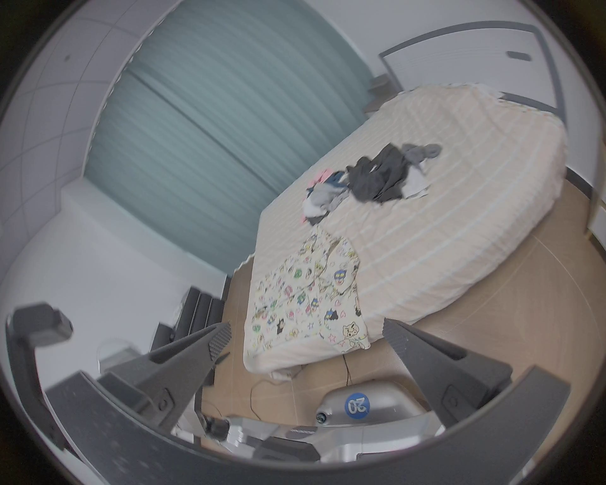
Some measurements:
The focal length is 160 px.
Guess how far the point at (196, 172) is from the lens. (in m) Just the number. 1.559
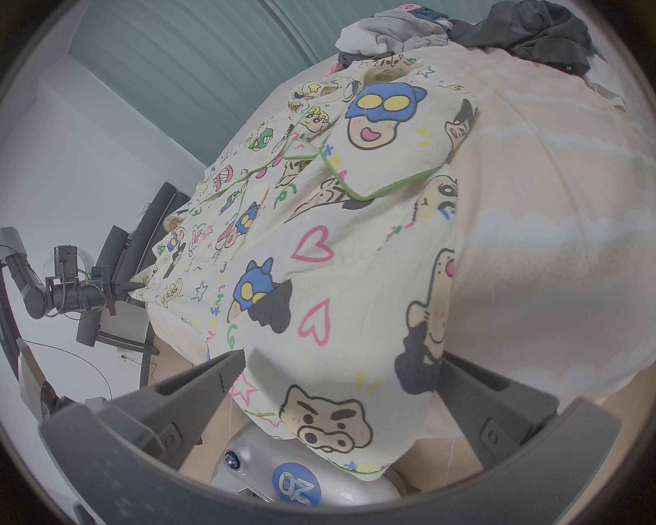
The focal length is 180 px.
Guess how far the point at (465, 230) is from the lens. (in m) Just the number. 0.073
